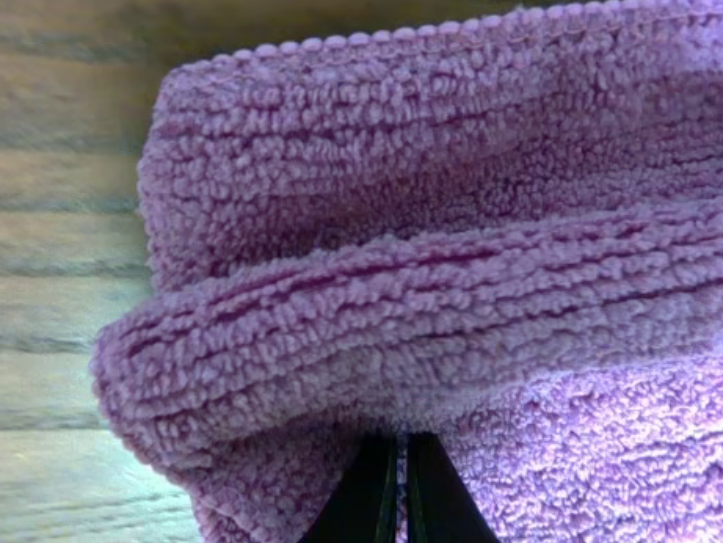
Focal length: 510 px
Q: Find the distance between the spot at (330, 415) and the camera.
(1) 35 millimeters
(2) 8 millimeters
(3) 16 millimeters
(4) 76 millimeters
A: 4
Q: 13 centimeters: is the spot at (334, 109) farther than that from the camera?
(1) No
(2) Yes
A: 1
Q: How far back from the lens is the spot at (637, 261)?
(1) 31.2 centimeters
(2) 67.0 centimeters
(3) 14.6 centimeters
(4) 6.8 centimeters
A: 4
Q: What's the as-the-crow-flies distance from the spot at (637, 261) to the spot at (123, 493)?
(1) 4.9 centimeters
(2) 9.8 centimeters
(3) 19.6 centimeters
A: 2
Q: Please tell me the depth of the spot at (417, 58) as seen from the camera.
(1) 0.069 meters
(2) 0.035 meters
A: 1
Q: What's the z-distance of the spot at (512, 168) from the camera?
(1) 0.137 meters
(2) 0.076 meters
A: 2
